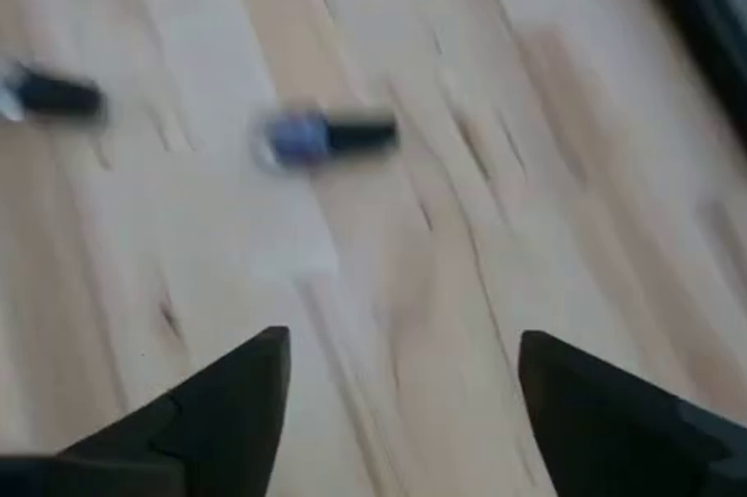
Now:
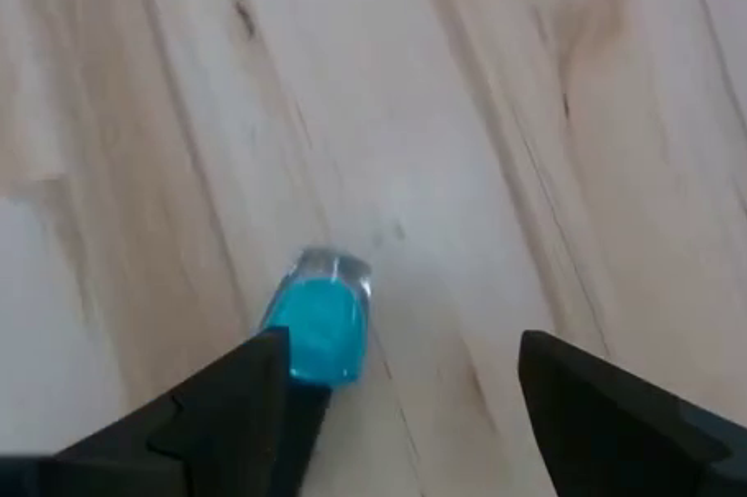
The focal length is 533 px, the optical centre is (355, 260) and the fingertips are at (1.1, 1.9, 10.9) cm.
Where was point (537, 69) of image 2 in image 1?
[374, 348]
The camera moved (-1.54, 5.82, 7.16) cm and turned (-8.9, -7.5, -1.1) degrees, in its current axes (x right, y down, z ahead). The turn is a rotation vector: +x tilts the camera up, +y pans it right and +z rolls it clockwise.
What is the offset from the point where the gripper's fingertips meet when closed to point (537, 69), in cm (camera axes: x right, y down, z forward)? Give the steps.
Match in image 1: (374, 348)
Lens distortion: small
Without the rotation = (374, 348) rotated by (8.9, 7.5, 1.1) degrees = (443, 266)
Shift in y = 266 - 69 = 197 px
Pixels from centre = 266 - 260 = 6 px
Depth = (focal length * move down - pixels from centre * move ahead) / shift = (533 * 5.82 - 6 * 7.16) / 197 = (3102.06 - 42.96) / 197 = 3059.1 / 197 = 15.5 cm
Right of the camera = (x - centre x) * depth / focal length = (537 - 355) * 15.5 / 533 = 5.3 cm
Down from the camera = (y - centre y) * depth / focal length = (69 - 260) * 15.5 / 533 = -5.6 cm
Offset = (right, down, depth) - fingertips = (5.3, -5.6, 15.5) - (1.1, 1.9, 10.9) = (4.2, -7.5, 4.6) cm
If I closed now, would that point be between the fingertips? no
